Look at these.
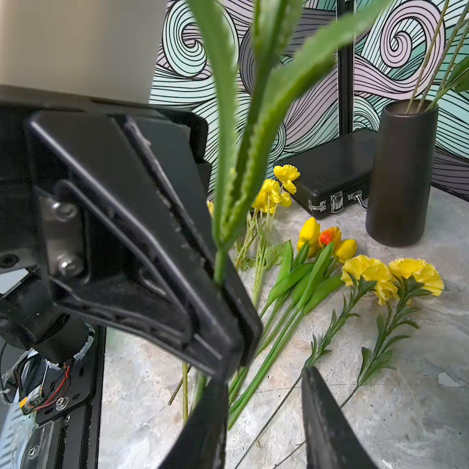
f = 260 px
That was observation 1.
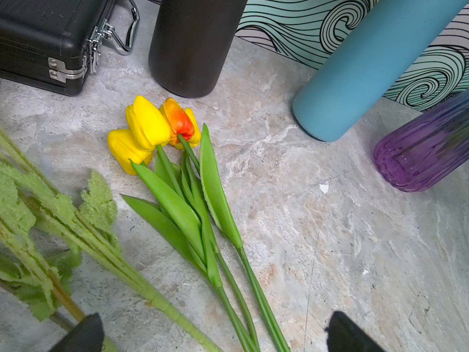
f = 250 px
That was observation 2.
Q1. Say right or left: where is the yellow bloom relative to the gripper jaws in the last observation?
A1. left

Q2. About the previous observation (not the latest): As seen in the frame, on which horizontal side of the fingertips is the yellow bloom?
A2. right

